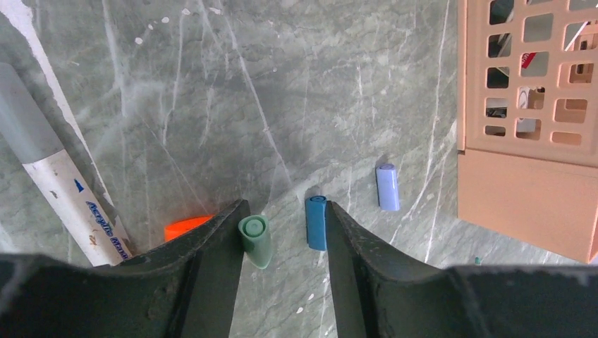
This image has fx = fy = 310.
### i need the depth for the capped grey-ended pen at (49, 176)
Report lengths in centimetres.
10.1 centimetres.

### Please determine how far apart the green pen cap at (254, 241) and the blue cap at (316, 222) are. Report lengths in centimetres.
5.4 centimetres.

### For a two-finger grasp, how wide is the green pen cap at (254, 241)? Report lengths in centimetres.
1.2 centimetres.

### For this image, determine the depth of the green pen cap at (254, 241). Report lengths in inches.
4.9 inches.

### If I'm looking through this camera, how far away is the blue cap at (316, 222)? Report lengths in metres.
0.172 metres.

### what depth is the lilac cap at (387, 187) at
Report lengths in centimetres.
19.7 centimetres.

